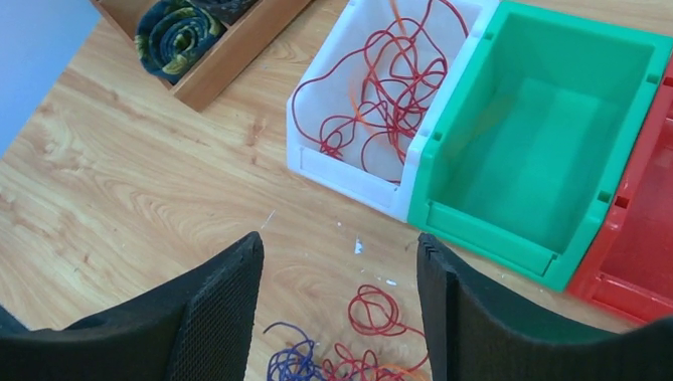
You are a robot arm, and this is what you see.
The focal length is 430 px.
(1) i need the depth for the point at (656, 306)
Report lengths in millimeters.
Solution: 257 mm.
(2) Quick one: depth of the point at (221, 141) (millimeters)?
Solution: 463 mm.
(3) What depth does the camera see the point at (621, 4) at (millimeters)?
Solution: 374 mm.
(4) How far is the point at (221, 141) from the point at (656, 306) (millimeters)?
Solution: 400 mm.
(5) What's the depth of the point at (378, 248) in this frame (millimeters)?
Solution: 371 mm.
(6) From this vantage point, how far off is the point at (114, 96) (millimeters)?
Solution: 538 mm.
(7) Let me check the distance from the point at (337, 166) to the point at (114, 96). Report lengths in millimeters.
Solution: 339 mm.
(8) does the point at (337, 166) exceed 900 mm in distance from the camera
(yes/no)
Solution: No.
